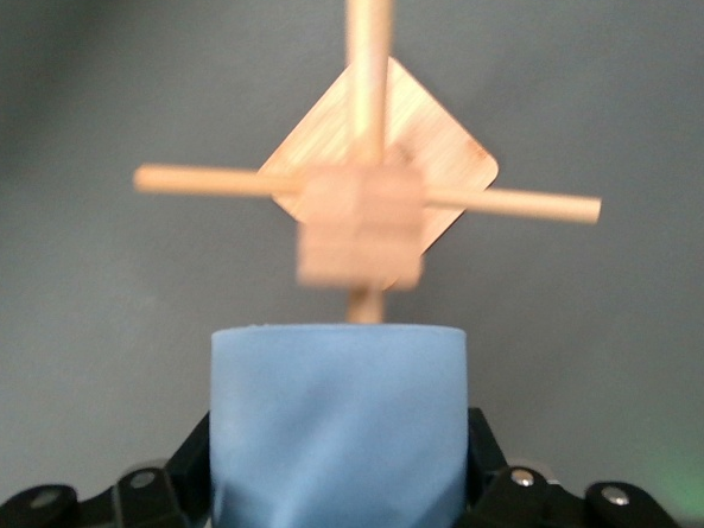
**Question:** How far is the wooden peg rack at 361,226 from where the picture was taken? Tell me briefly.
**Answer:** 9.2cm, roughly.

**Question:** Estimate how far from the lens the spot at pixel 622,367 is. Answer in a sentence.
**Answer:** It's about 45.4cm away.

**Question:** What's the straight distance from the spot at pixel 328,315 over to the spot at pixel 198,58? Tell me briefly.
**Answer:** 26.4cm or so.

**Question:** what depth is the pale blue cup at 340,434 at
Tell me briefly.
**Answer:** Somewhere near 9.9cm.

